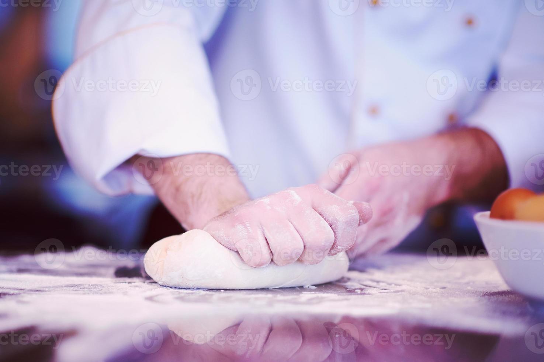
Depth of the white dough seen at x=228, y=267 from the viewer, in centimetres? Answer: Roughly 41.6cm.
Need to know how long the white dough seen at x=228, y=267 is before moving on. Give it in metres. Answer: It measures roughly 0.138m.
